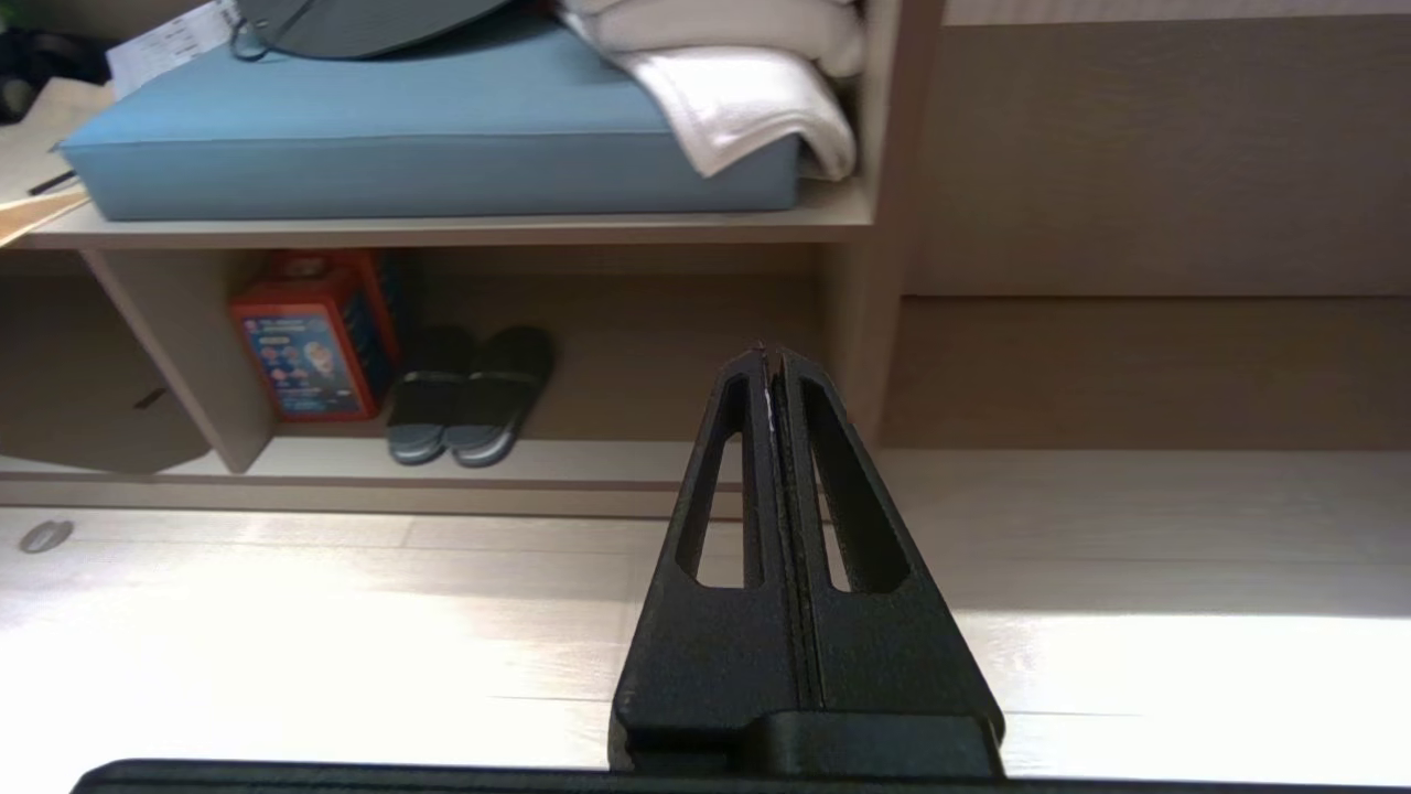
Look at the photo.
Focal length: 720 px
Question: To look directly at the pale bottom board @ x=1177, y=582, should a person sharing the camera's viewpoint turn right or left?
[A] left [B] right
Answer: B

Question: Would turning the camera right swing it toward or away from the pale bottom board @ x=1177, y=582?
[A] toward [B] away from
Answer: A

